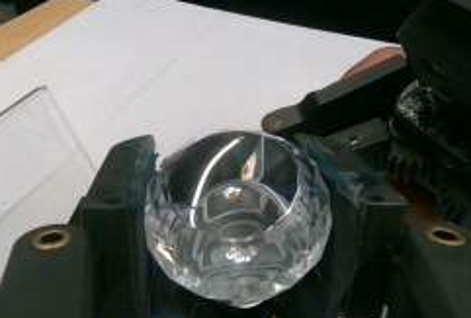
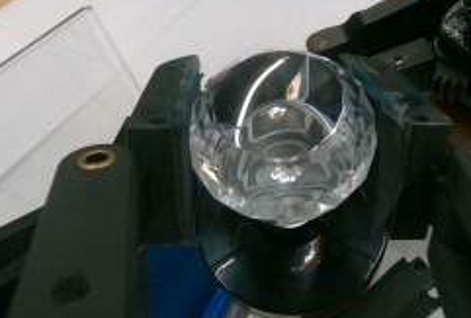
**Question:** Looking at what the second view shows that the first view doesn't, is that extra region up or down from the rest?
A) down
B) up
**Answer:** A

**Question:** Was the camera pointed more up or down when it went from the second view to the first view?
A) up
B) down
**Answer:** A

